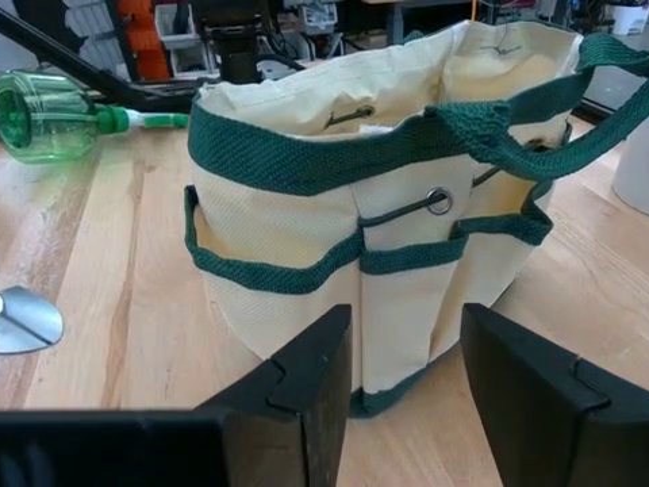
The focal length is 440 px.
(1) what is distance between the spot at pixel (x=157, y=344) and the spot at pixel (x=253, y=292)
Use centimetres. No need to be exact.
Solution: Approx. 13 cm
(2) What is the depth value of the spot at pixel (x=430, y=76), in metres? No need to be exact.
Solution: Approx. 0.24 m
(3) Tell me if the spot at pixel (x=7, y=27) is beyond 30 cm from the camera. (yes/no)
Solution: Yes
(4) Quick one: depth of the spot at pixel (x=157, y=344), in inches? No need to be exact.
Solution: Approx. 10 in
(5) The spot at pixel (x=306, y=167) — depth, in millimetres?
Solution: Approx. 133 mm
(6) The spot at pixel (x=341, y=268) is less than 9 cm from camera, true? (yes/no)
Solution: No
